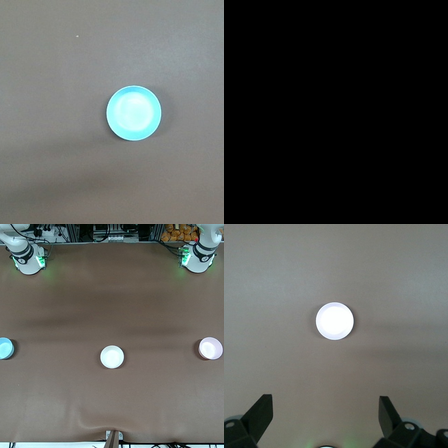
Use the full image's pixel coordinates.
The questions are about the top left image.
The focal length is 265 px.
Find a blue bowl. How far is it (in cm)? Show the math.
Pixel: (134, 114)
Edges: (133, 85), (133, 141)
Apparent size = 141 − 85 = 56 px
True size ≈ 12.4 cm
Depth = focal length × true size / apparent size = 265 × 12.4 / 56 = 58.7 cm
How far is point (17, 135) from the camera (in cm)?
63.4
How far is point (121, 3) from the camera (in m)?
0.58
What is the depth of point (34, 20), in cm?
58.5
